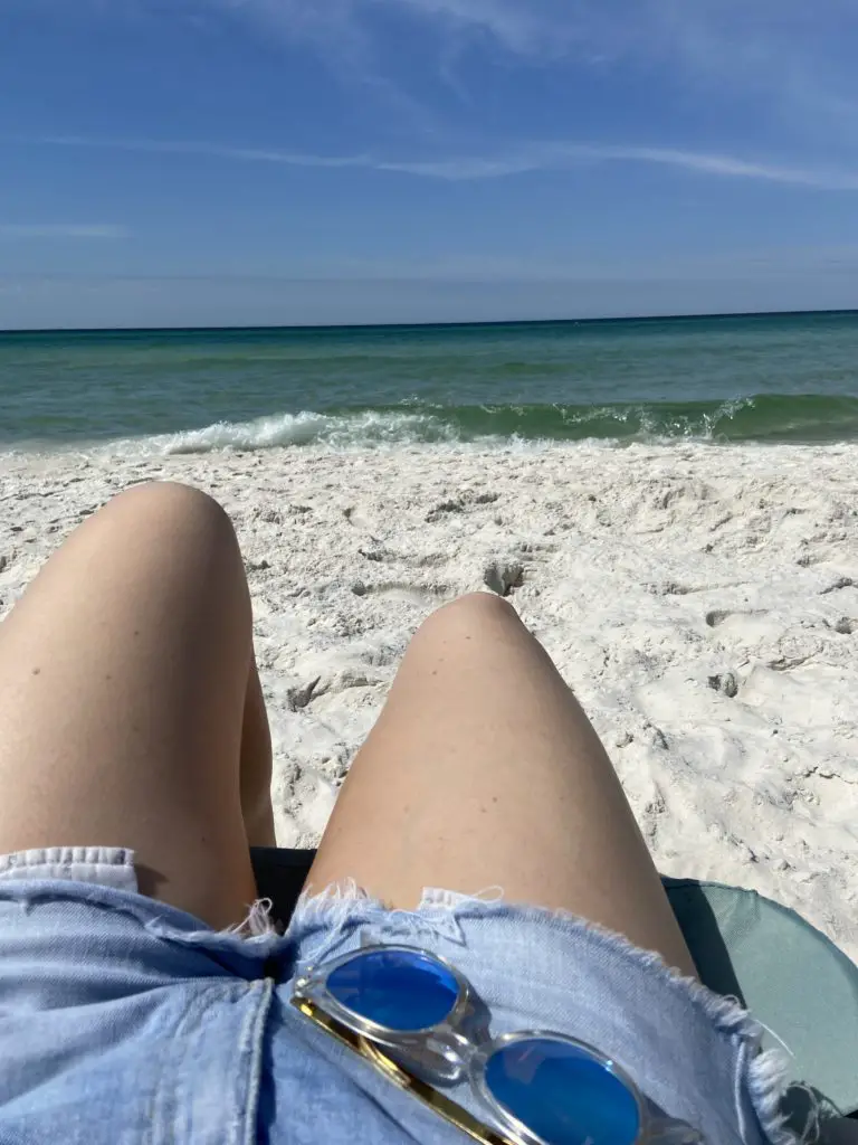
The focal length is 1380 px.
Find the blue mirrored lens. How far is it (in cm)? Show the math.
Location: (394, 989)
Opposite edges: (327, 980), (458, 997)
Size in pixels = sqrt((458 - 327)^2 + (997 - 980)^2) = 132 px
True size: about 4.7 cm
Distance = focal length * true size / size in pixels = 1380 * 4.7 / 132 = 49.1 cm
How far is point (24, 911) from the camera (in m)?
0.506
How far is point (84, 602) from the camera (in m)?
0.622
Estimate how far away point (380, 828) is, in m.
0.575
